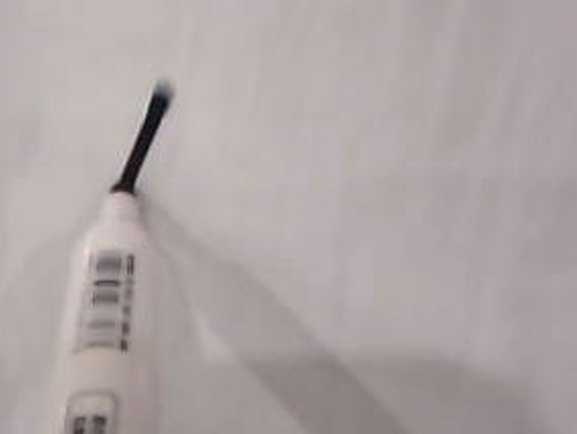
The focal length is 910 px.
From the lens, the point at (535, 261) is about 0.168m away.
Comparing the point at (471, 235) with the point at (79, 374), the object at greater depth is the point at (471, 235).
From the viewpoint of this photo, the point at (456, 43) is 0.160m away.
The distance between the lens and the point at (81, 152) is 0.176m.
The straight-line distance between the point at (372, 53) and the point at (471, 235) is 0.036m.
